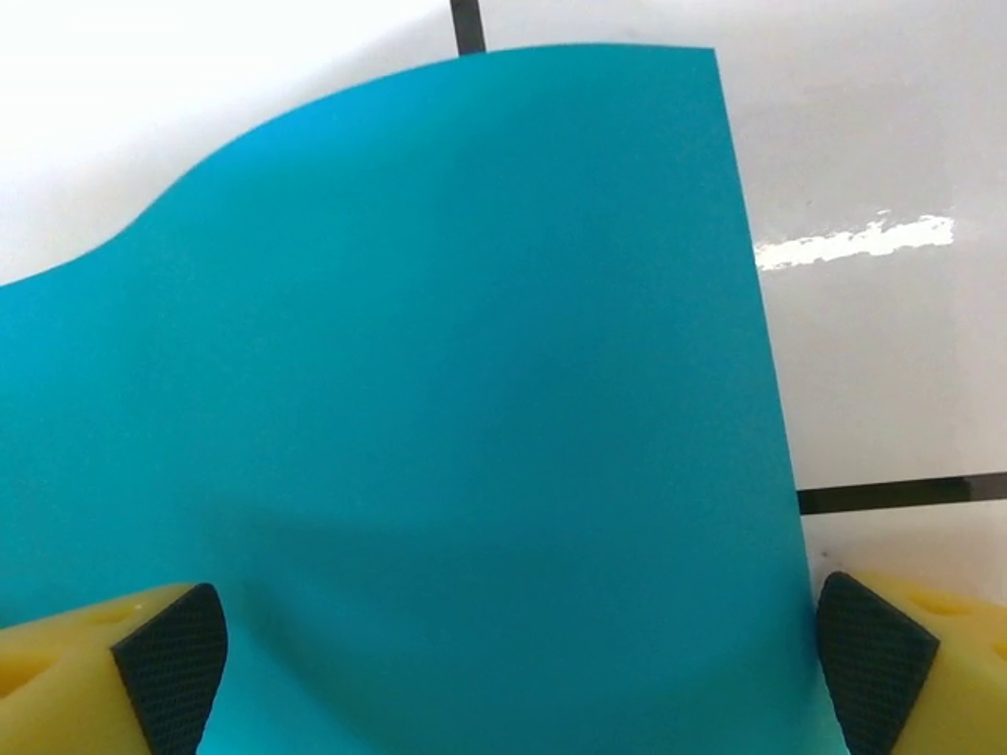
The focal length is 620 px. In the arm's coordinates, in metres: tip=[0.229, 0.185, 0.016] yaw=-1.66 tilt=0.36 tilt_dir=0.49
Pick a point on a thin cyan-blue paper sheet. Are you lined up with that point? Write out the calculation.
Thin cyan-blue paper sheet: at (417, 378)
Going straight down, the gripper lands at: (526, 589)
Error right in the picture ≈ -0.017 m
Error up in the picture ≈ 0.035 m
Picture right, in the arm's axes = (cos(yaw), sin(yaw)) = (cos(-1.66), sin(-1.66)) = (-0.089, -0.996)
Picture up, in the arm's axes = (-sin(yaw), cos(yaw)) = (0.996, -0.089)
Move = error right * picture right + error up * picture up = -0.017 * (-0.089, -0.996) + 0.035 * (0.996, -0.089) = (0.036, 0.014) m
Target = tip + move = (0.229, 0.185) + (0.036, 0.014) = (0.265, 0.199) m
Length of the move = sqrt(0.036^2 + 0.014^2) = 0.039 m
Lined up (within 0.02 m)? 0.039 >= 0.02, so no
